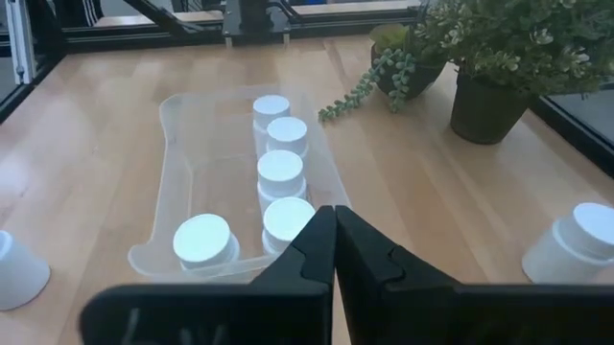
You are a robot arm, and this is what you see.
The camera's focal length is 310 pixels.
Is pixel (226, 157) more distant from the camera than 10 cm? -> yes
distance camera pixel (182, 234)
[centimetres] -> 19.6 cm
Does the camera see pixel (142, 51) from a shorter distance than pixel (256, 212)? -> no
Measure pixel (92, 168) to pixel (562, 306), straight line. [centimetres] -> 41.2 cm
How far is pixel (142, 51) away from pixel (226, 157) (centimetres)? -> 35.7 cm
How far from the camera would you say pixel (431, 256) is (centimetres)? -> 26.6 cm
